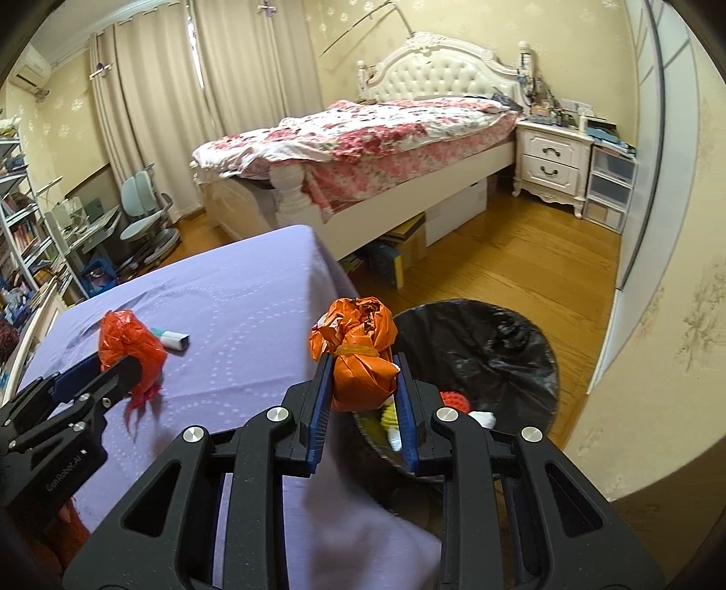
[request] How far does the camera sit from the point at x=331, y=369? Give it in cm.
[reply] It's 10.4 centimetres away.
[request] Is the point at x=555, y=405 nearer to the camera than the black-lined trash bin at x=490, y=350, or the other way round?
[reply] The point at x=555, y=405 is closest.
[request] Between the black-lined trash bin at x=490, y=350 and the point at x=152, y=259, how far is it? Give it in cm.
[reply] Best guess: 242.6 centimetres.
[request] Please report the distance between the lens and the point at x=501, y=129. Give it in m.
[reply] I'd estimate 1.286 metres.
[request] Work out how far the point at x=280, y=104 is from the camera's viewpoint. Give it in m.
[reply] Roughly 2.515 metres from the viewpoint.
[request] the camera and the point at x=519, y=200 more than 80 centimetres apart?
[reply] yep
